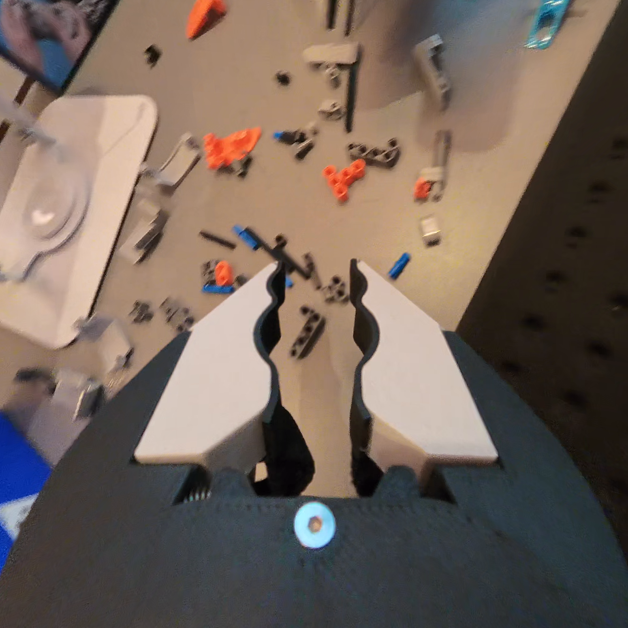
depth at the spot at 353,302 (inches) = 5.0
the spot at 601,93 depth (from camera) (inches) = 5.6
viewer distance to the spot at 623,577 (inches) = 1.9
